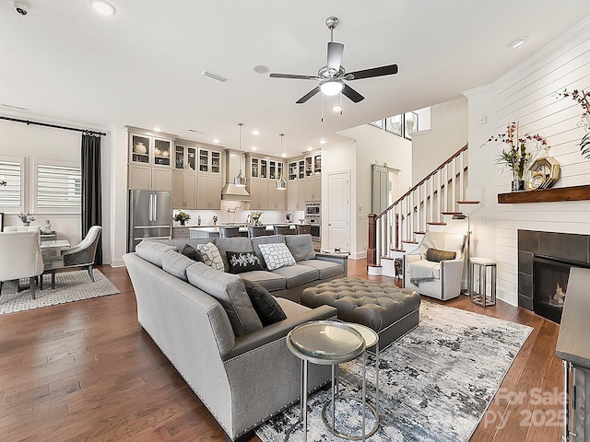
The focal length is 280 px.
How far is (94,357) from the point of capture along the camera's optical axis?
2.38 m

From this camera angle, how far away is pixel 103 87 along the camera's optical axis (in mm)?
4191

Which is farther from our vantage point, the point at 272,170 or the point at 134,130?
the point at 272,170

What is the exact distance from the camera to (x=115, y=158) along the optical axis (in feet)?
19.7

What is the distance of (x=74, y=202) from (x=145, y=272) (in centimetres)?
536

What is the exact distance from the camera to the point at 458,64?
350cm

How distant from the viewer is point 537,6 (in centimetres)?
251

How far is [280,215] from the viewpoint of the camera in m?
9.71

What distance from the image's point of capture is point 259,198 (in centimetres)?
874

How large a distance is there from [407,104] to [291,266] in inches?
134

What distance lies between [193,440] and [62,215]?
635 centimetres

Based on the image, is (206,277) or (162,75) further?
(162,75)

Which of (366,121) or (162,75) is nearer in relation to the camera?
(162,75)

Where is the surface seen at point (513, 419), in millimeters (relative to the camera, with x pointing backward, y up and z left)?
(-1657, -1179, -1300)

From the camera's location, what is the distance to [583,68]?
9.12 ft

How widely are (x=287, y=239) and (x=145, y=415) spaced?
9.35 ft

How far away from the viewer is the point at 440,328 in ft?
9.75

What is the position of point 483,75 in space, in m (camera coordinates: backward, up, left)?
(-3.81, 1.98, -2.57)

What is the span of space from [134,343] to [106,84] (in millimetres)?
3667

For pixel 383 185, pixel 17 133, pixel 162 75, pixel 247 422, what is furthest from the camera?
pixel 383 185

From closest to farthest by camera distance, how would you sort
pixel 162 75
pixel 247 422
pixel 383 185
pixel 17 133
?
pixel 247 422
pixel 162 75
pixel 17 133
pixel 383 185

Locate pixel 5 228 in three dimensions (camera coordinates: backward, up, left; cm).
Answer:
(-466, -13, 482)

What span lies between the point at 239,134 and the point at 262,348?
5.97 meters
